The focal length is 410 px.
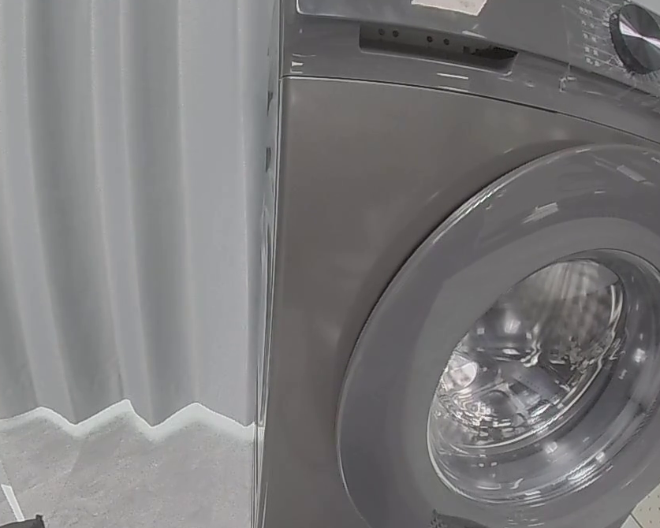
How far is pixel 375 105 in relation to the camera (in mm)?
300

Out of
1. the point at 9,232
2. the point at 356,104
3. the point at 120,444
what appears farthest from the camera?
the point at 120,444

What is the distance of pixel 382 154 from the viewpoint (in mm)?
312

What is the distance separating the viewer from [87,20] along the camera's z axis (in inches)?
26.71

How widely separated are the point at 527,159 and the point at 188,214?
2.121 ft

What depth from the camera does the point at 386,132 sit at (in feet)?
1.010

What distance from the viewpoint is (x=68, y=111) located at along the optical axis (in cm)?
71.1

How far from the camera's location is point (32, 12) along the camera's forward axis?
60.7 centimetres

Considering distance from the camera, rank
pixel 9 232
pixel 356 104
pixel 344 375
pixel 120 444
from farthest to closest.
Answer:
pixel 120 444 > pixel 9 232 > pixel 344 375 > pixel 356 104

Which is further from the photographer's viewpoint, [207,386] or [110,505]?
[207,386]

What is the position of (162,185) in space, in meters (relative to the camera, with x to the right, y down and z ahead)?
(-0.327, -0.165, 0.775)

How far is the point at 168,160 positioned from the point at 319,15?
1.952 ft

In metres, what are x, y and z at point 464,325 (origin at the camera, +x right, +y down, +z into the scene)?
(0.114, 0.049, 0.346)

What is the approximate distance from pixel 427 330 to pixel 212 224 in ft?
1.905

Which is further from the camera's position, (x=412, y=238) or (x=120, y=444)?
(x=120, y=444)

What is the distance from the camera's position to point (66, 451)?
753mm

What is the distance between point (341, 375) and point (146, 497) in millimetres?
619

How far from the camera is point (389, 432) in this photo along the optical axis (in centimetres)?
36.0

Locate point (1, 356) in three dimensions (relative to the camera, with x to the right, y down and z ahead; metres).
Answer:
(-0.776, 0.209, 0.760)

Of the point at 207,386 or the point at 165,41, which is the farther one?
the point at 207,386

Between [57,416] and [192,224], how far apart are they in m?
0.638

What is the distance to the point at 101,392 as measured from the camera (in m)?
0.883

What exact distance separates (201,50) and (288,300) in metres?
0.618
